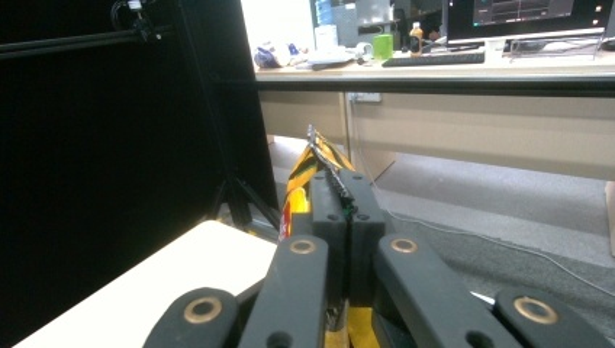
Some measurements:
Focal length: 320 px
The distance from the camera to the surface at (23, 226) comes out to 103.3 centimeters.
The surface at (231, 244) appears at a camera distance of 61.1 centimeters.
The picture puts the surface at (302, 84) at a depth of 117.0 centimeters.
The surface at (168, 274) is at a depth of 55.6 centimeters.
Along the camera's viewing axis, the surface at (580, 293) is 110.9 centimeters out.
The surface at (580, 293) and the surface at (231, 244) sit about 125.5 centimeters from each other.
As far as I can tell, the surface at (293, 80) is 118.5 centimeters from the camera.
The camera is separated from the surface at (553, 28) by 134.2 centimeters.
